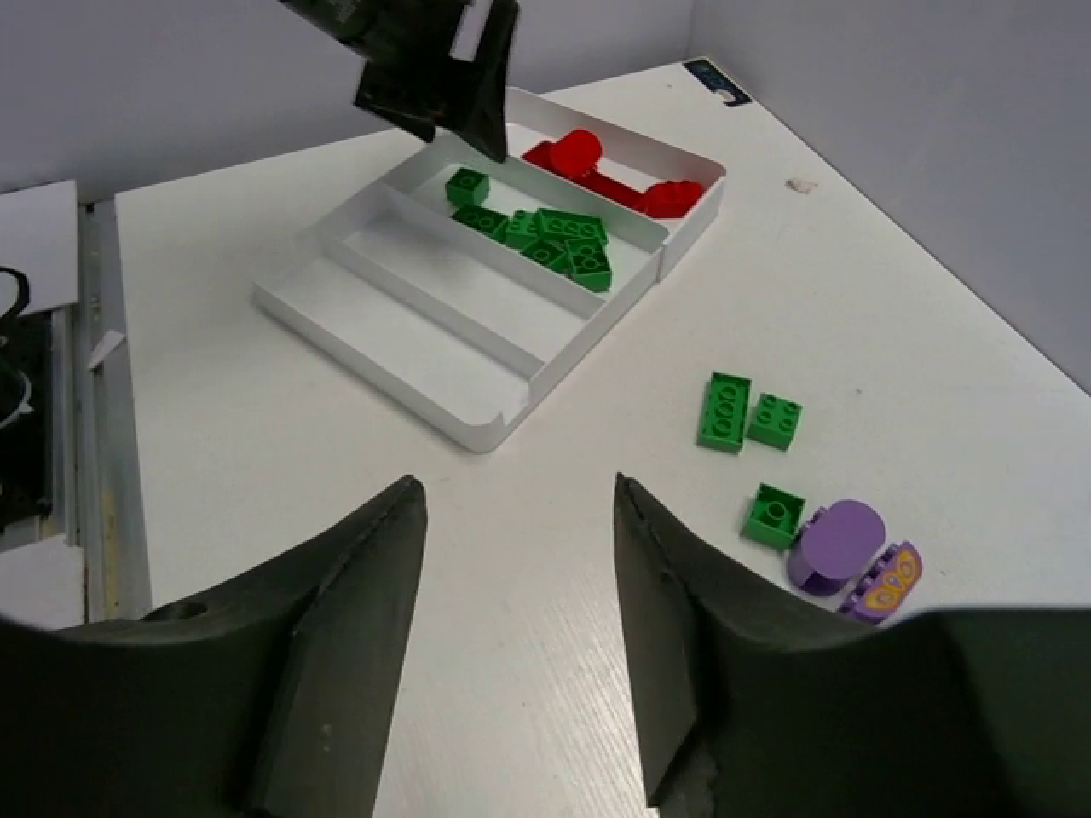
[request] Suppose a gap were cut just big enough for the purple rounded plastic brick located at (842, 535) to drop through. Could the tray located at (437, 314) be dropped through it?
[reply] No
[request] If the green studded plastic brick located at (774, 421) gets towed away from the middle of the image, which side goes last, left or right?
[reply] Left
